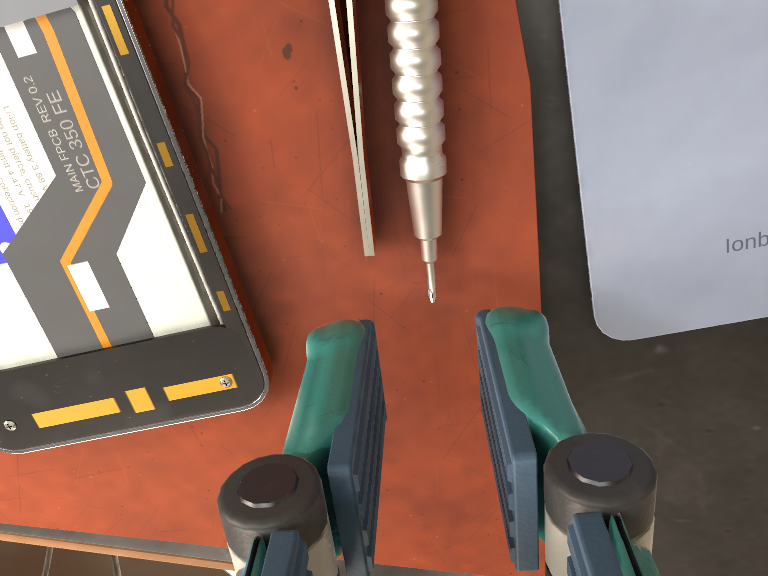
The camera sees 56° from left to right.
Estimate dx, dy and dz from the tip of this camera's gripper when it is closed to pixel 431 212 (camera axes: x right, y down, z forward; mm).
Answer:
(1, -39, 17)

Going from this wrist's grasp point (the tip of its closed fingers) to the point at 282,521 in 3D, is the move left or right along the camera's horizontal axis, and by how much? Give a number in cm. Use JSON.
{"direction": "left", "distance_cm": 2.2}

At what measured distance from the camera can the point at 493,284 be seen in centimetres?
16.8

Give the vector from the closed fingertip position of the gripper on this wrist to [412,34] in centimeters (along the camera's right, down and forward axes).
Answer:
(-0.4, -7.0, -0.1)

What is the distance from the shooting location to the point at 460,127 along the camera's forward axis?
151mm

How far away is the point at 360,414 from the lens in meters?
0.118

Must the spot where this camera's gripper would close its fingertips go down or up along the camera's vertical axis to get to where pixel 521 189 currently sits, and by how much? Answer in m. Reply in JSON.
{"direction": "up", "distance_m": 0.044}

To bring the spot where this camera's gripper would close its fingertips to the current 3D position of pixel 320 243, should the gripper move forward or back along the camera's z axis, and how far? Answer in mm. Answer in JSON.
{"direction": "forward", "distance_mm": 30}

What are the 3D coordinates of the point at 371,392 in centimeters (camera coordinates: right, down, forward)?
(-0.2, 1.9, 12.9)

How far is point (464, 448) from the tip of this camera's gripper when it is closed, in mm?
60

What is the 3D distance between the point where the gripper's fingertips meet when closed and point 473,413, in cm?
5.3

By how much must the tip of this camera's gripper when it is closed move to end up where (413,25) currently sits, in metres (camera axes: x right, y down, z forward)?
(-0.003, -0.071, -0.001)

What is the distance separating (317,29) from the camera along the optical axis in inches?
5.63

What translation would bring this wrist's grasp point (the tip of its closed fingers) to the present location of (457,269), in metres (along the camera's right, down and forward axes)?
(0.008, -0.027, 0.032)

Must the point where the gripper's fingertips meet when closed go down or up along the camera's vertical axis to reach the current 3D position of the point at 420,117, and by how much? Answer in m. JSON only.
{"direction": "up", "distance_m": 0.056}

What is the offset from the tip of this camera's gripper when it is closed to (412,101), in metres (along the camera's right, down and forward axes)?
(-0.003, -0.059, 0.006)

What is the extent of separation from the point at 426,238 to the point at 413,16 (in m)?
0.046

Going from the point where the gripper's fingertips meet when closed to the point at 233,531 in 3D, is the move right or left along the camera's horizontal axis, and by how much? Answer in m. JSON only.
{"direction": "left", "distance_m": 0.029}
